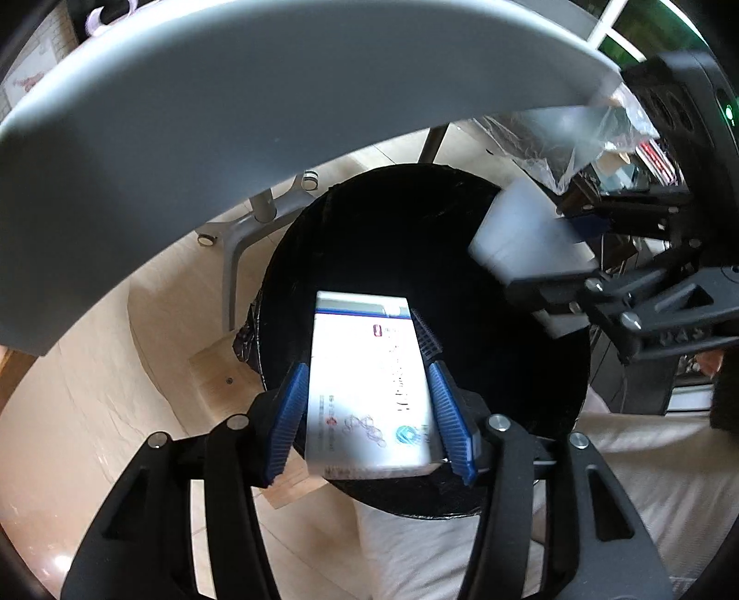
**Distance from the point at (568, 327) to the point at (437, 441) in inches? No need to be exact. Reply in plain English.**
It comes to 4 inches.

**Which is farther out, the point at (568, 327) or the point at (414, 398)? Reply in plain English.**
It would be the point at (568, 327).

**Estimate depth: the point at (437, 441). [inches] No need to be exact. Reply in plain English.**
Close to 4 inches.

**What is the depth value of the point at (300, 291) in inches? No need to be exact. Reply in plain English.**
Around 6 inches.

**Let me know the depth of the point at (549, 268). [inches] No need to be exact. Reply in plain English.**
About 4 inches.

**What's the camera's distance to the point at (330, 218) in inches? No need to be exact. Reply in plain English.**
The camera is 7 inches from the point at (330, 218).

